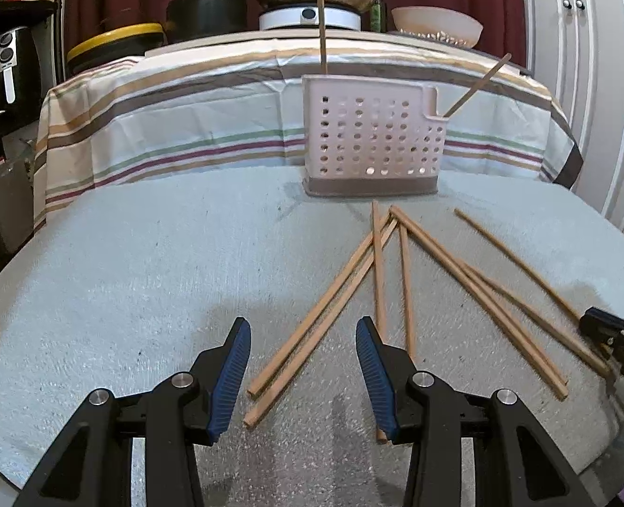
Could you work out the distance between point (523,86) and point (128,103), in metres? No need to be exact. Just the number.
0.83
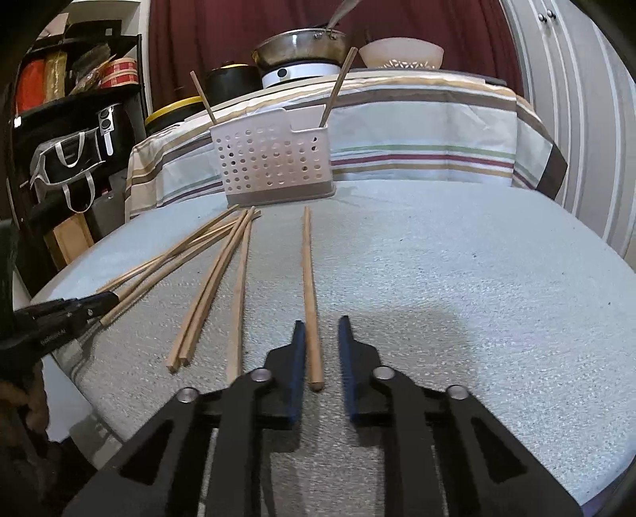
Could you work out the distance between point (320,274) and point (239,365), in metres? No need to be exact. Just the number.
0.09
